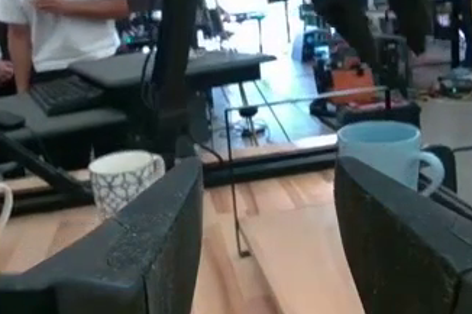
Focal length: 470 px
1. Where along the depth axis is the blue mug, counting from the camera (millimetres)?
The blue mug is at a depth of 481mm.
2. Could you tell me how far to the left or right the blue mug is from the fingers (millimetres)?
Laterally, the blue mug lies away from the gripper tips by 152mm right.
